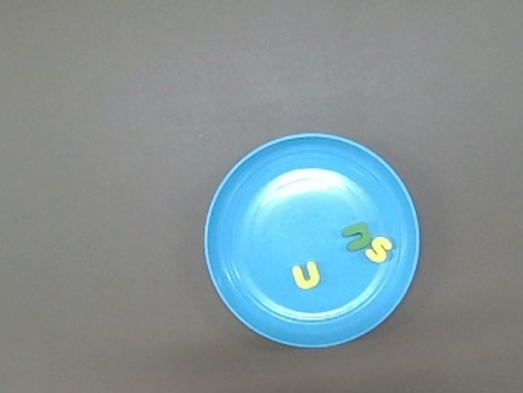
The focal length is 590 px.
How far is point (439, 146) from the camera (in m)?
0.554
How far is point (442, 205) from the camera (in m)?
0.561
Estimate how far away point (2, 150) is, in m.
0.571
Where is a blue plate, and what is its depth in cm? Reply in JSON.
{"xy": [274, 222], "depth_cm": 56.4}
